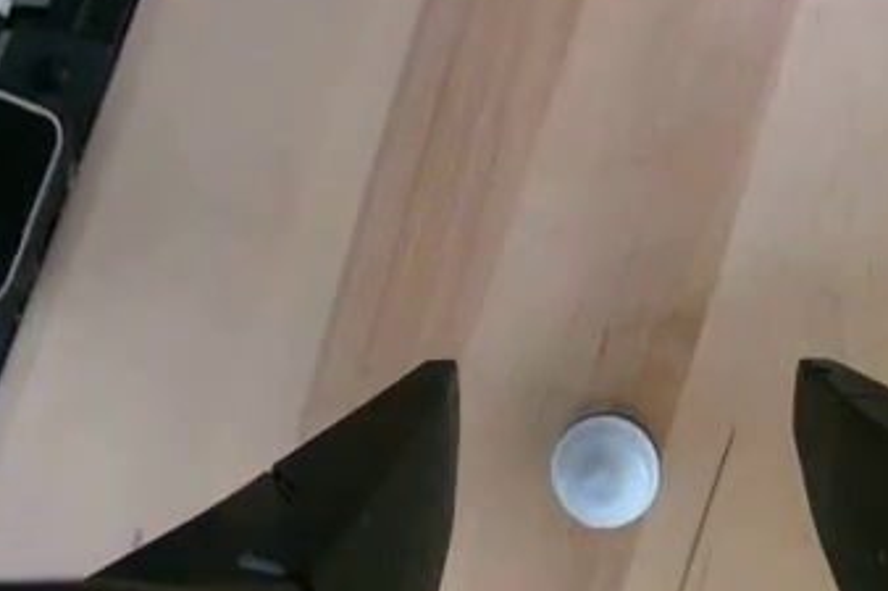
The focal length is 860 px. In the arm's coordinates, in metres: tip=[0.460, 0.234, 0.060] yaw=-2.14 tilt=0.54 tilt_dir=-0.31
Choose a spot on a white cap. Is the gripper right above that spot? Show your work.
White cap: at (605, 460)
Spot straight below the gripper: (664, 407)
Offset right in the image ≈ -0.008 m
Offset up in the image ≈ -0.008 m
Image right, in the arm's axes = (cos(yaw), sin(yaw)) = (cos(-2.14), sin(-2.14)) = (-0.539, -0.842)
Image up, in the arm's axes = (-sin(yaw), cos(yaw)) = (0.842, -0.539)
Move = offset right * image right + offset up * image up = -0.008 * (-0.539, -0.842) + (-0.008) * (0.842, -0.539) = (-0.002, 0.011) m
Goal = tip + move = (0.460, 0.234) + (-0.002, 0.011) = (0.458, 0.245) m
Distance to move = sqrt((-0.002)^2 + 0.011^2) = 0.011 m
Lined up (within 0.02 m)? 0.011 < 0.02, so yes
